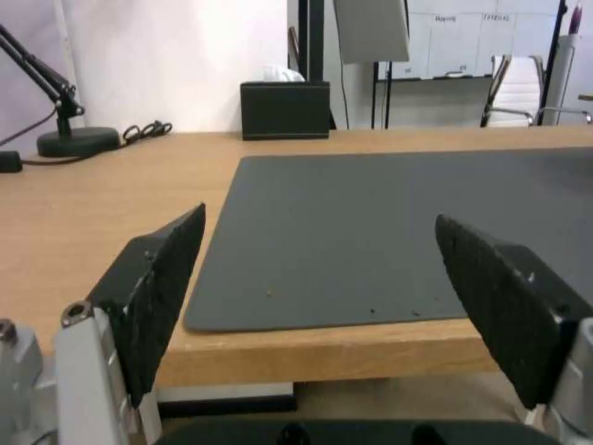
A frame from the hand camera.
the spot at (x=31, y=213) depth value	36 cm
further back: the spot at (x=53, y=189) or the spot at (x=316, y=402)	the spot at (x=316, y=402)
the spot at (x=316, y=402) / the spot at (x=548, y=307) distance	115 cm
